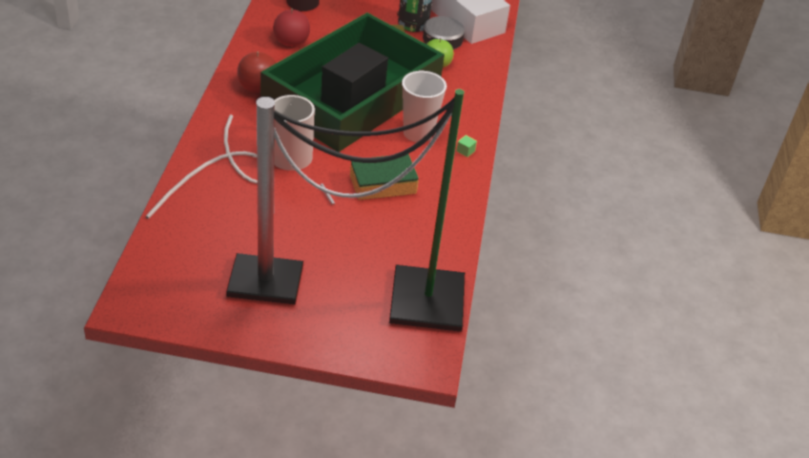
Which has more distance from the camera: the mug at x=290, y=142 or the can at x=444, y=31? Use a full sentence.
Ranking the can at x=444, y=31 and the mug at x=290, y=142 by depth, the farther comes out as the can.

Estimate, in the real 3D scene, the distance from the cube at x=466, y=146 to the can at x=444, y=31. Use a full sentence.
The estimated distance from the can at x=444, y=31 to the cube at x=466, y=146 is 0.36 metres.

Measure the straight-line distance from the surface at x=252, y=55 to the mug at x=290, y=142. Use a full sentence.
From the surface at x=252, y=55 to the mug at x=290, y=142 it is 0.26 metres.

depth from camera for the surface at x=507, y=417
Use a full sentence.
The camera sees the surface at x=507, y=417 at a depth of 2.56 metres.

